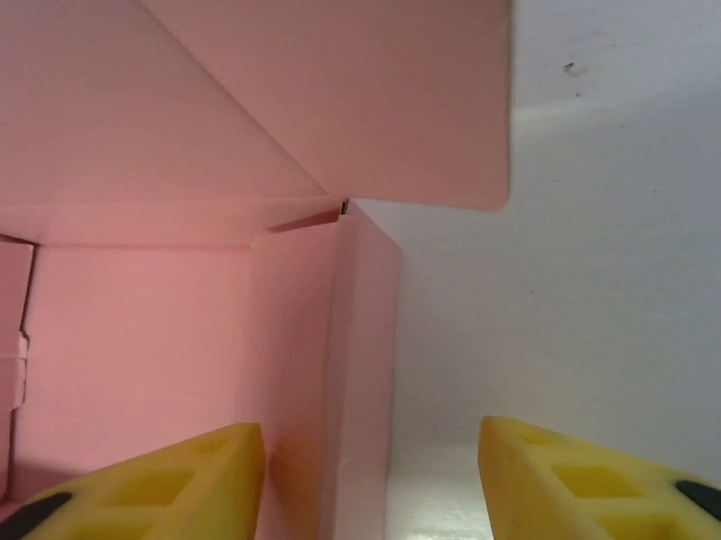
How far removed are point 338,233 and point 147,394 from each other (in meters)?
0.097

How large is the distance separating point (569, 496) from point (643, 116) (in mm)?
93

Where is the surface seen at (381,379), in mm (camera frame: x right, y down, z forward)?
(5, 28, 111)

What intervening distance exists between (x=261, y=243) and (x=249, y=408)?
37mm

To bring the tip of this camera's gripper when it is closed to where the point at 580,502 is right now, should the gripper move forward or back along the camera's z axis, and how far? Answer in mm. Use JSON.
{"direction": "back", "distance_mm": 34}

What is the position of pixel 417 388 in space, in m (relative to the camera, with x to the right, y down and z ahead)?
(0.015, 0.032, 0.119)

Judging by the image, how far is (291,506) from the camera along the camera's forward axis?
85 millimetres

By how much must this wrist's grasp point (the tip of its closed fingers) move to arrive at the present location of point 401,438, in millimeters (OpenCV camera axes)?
(9, 10, 25)

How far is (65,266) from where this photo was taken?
0.159 m

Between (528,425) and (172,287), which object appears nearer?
(528,425)

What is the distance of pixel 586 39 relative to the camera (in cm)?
11.3

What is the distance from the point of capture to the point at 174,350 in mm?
140

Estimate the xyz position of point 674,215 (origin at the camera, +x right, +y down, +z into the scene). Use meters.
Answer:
(0.074, -0.013, 0.104)

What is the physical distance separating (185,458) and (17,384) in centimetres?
12.6

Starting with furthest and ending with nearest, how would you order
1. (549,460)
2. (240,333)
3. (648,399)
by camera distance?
(240,333) > (648,399) > (549,460)

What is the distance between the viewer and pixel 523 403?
0.363 feet

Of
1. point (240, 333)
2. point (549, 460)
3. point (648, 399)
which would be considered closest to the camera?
point (549, 460)

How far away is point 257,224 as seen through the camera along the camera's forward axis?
0.109m

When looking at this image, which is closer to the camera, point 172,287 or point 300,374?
point 300,374

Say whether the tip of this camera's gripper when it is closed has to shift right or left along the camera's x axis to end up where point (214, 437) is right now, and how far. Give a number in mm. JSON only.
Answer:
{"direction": "left", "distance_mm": 29}

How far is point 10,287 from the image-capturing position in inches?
6.17

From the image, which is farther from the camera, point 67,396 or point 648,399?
point 67,396

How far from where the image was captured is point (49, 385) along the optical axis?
155mm

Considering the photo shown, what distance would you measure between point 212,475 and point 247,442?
0.014m

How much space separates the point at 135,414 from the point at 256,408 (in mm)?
72

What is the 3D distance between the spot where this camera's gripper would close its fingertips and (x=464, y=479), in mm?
37

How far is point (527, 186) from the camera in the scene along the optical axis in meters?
0.115
